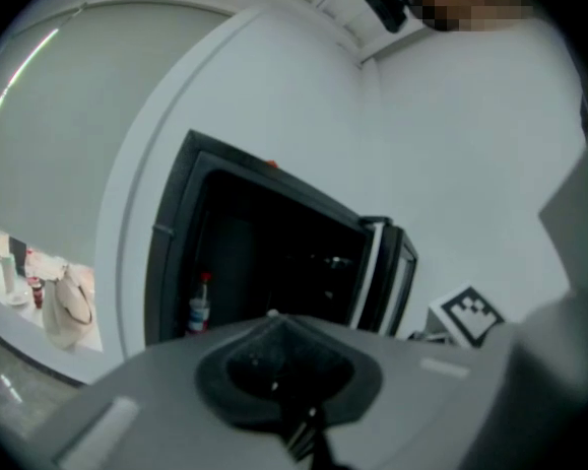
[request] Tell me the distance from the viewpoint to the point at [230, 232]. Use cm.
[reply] 44.1 cm
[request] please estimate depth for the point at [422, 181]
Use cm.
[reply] 56.7 cm
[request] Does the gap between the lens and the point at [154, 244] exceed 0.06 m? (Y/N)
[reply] Y
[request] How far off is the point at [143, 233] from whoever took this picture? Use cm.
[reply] 35.5 cm
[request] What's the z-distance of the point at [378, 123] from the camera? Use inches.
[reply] 30.8 in
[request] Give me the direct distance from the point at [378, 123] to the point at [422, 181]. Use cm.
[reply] 50.7 cm
